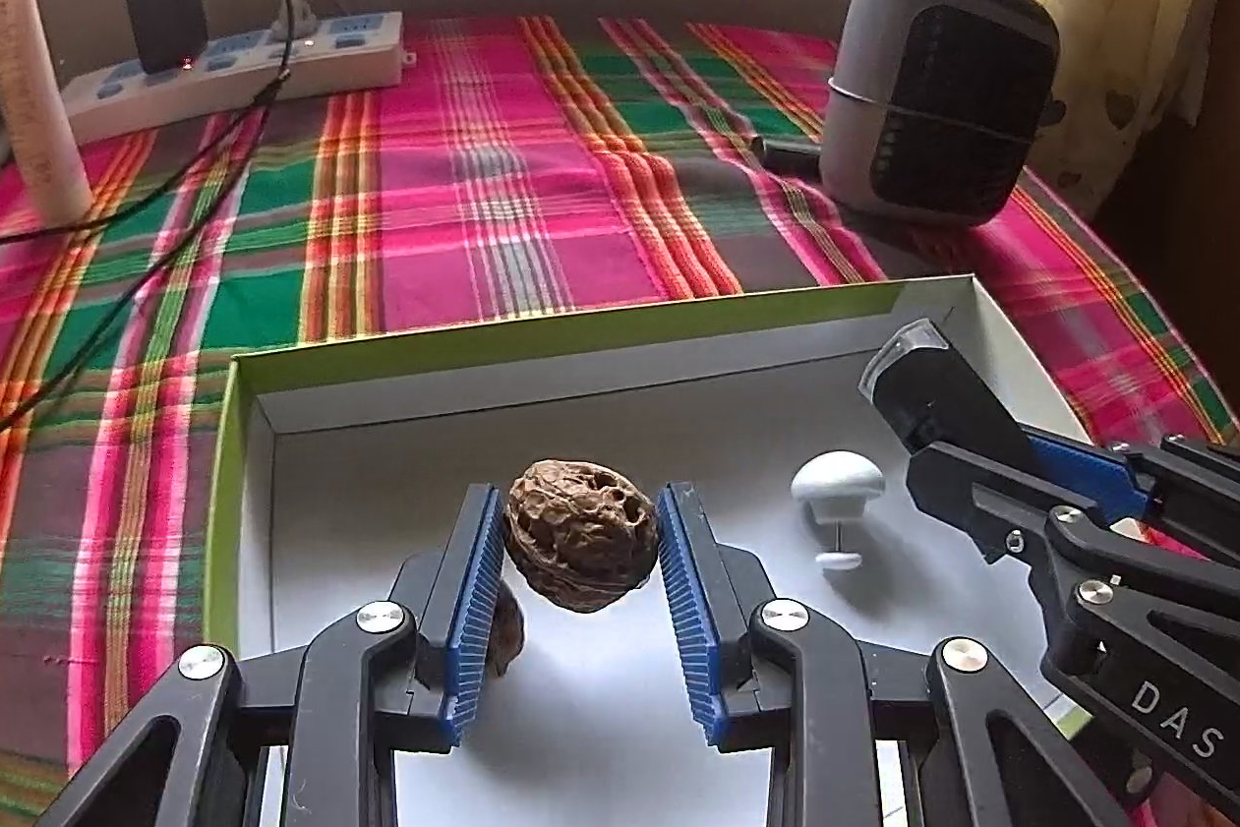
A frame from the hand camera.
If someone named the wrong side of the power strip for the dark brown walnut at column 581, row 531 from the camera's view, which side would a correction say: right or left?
right
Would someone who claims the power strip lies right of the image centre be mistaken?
yes
